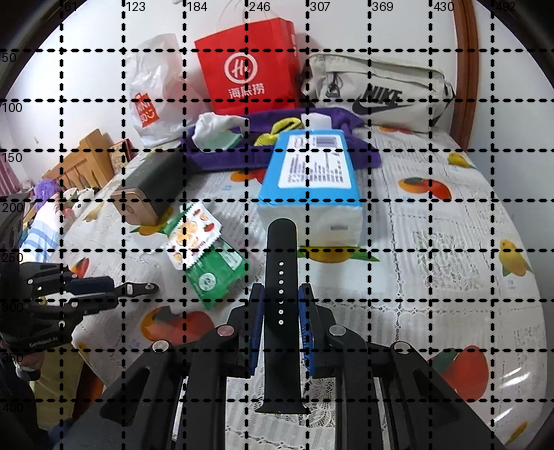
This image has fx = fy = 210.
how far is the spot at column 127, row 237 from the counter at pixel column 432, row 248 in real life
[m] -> 0.395 metres.
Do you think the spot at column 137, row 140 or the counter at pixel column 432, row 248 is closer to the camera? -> The counter at pixel column 432, row 248.
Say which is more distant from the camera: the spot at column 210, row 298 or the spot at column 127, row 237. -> The spot at column 127, row 237.
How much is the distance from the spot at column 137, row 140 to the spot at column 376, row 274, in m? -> 1.012 metres.
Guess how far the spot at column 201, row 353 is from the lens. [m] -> 0.064 metres.
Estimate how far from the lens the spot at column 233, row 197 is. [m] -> 0.282 metres.
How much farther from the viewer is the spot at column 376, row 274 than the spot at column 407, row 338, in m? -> 0.043 metres.
